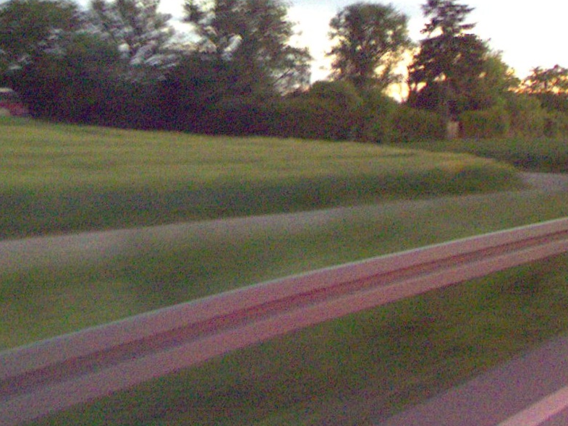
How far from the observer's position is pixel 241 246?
36.4ft

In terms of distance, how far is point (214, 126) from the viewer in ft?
161

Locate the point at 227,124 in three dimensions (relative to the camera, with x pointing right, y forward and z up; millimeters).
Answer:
(-3787, 48517, 5683)

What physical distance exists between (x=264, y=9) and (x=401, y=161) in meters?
25.8

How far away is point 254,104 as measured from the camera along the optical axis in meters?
47.7

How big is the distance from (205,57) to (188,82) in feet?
8.92

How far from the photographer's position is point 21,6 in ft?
171

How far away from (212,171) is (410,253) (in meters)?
10.7

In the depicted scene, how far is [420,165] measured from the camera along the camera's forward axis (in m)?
26.2

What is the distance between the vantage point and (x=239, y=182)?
1841cm

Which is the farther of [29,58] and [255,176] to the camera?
[29,58]

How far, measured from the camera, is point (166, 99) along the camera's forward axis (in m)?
51.5

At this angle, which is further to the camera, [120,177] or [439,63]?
[439,63]

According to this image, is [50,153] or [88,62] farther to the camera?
[88,62]

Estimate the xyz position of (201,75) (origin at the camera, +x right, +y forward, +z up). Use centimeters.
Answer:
(-573, 4967, 923)

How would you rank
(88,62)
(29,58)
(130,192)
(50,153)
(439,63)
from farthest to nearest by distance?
(439,63) > (29,58) > (88,62) > (50,153) > (130,192)

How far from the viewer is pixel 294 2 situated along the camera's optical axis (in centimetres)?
5156

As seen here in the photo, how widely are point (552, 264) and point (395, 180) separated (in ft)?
44.9

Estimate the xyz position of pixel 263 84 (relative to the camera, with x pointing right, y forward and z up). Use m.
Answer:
(-1.47, 50.30, 8.60)

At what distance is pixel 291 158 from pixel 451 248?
54.7 ft

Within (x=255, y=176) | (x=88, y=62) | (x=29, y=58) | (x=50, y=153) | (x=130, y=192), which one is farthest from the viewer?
(x=29, y=58)

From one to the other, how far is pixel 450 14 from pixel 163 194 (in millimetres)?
64672

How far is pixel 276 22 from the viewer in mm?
49440
